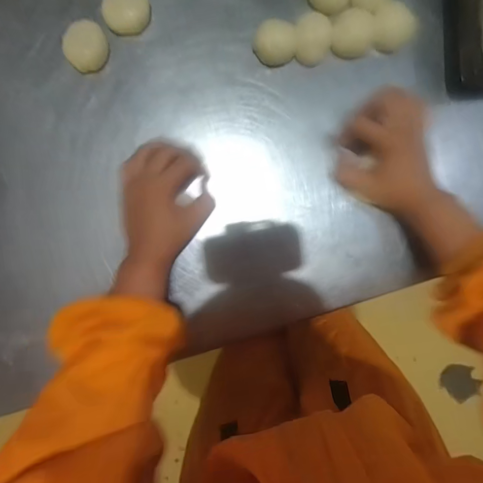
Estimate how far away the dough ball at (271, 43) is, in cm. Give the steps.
Edge pixels: (274, 18), (274, 67)
Physical span ≈ 5.4 cm
Span in pixels = 67 - 18 = 49 px
Focal length ≈ 350 px
Depth = focal length · physical span / span in pixels = 350 · 5.4 / 49 = 38.6 cm
